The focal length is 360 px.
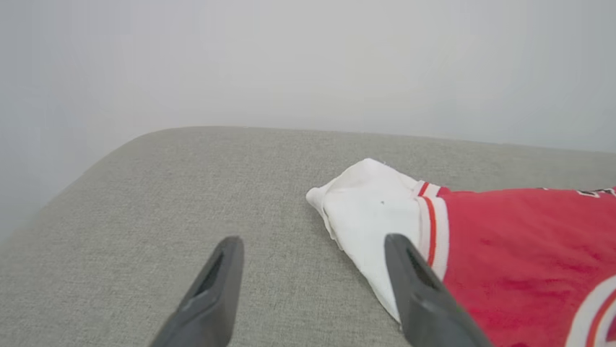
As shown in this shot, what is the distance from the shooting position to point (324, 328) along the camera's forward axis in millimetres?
203

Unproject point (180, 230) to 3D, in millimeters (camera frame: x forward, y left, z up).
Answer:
(287, 102, -46)

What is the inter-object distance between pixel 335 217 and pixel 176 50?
45.4 centimetres

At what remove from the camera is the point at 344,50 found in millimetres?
534

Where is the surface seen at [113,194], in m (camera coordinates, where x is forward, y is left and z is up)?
(0.347, 0.189, -0.021)

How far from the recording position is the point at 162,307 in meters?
0.223

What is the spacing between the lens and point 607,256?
7.99 inches

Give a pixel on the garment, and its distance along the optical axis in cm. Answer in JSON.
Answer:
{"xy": [541, 259], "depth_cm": 20.5}

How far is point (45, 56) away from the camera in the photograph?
0.596 meters

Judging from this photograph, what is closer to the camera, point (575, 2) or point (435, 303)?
point (435, 303)

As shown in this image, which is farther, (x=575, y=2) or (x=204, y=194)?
(x=575, y=2)

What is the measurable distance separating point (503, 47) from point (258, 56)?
0.357 m

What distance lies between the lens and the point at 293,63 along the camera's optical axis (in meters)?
0.553

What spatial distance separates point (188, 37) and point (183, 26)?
16 mm

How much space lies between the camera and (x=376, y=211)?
23.3 centimetres

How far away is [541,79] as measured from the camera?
52.0 cm

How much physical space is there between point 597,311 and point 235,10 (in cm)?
53.1

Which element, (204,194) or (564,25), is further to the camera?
(564,25)
